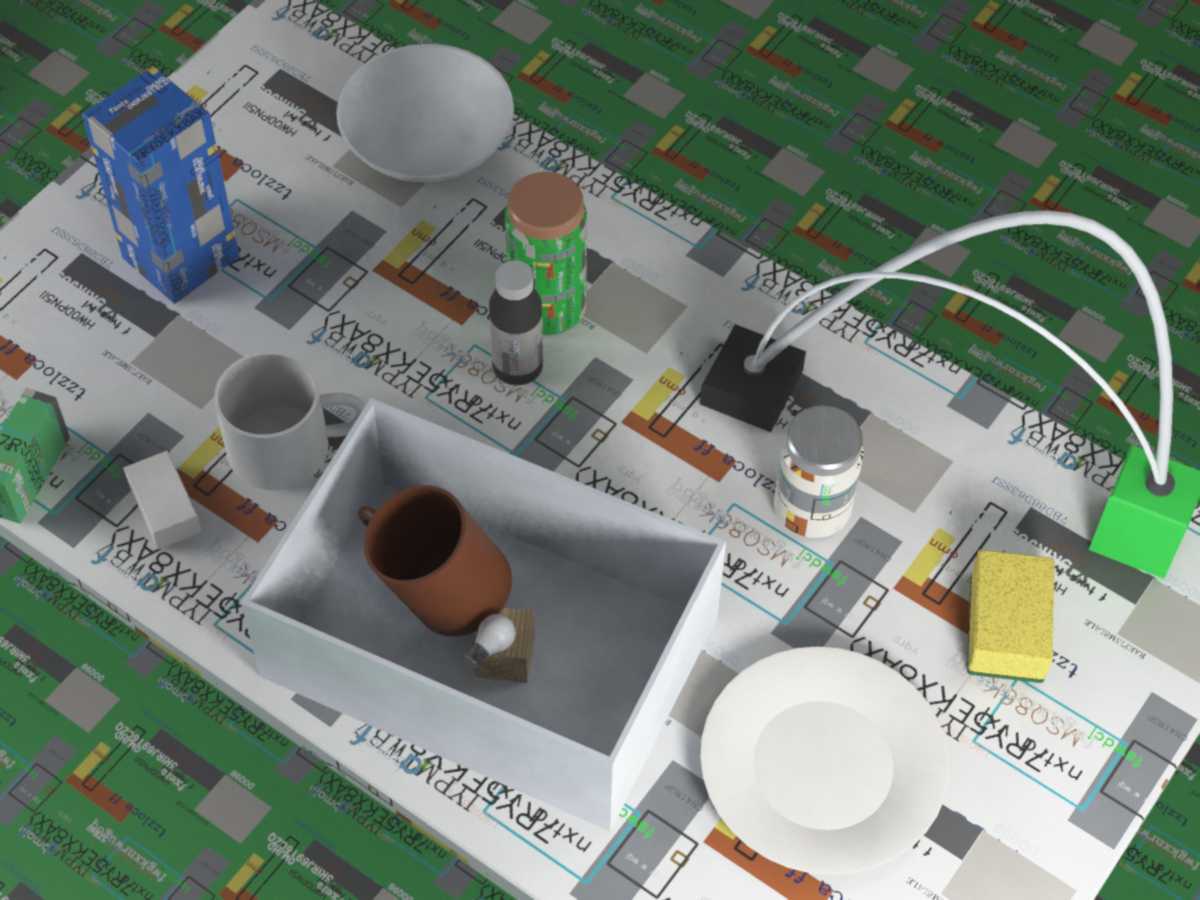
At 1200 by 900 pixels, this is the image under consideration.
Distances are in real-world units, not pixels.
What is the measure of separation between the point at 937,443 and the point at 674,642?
0.359 m

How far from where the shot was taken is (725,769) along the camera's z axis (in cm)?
167.5

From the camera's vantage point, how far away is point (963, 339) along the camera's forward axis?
2991 mm

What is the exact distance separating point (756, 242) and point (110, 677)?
1056mm

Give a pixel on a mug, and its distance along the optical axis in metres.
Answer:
(273, 409), 1.855 metres

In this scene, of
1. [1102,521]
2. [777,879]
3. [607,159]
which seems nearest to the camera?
[777,879]

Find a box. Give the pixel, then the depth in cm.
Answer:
[163, 183], 179.8 cm

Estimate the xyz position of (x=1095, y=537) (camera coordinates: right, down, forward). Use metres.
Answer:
(0.396, 0.070, 1.775)

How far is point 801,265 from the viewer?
10.026 feet

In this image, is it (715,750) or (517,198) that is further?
(517,198)

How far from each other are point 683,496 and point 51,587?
1.223 meters

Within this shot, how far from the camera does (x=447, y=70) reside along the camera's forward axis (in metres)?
2.032

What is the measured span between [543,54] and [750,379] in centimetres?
152.4

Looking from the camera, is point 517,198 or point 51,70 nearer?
point 517,198

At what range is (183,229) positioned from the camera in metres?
1.858

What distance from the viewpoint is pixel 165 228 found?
1838mm

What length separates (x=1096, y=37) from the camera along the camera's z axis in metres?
3.289

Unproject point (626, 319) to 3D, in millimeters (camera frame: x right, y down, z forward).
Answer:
(23, -112, 1914)

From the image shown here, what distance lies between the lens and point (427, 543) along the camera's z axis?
172.8 centimetres
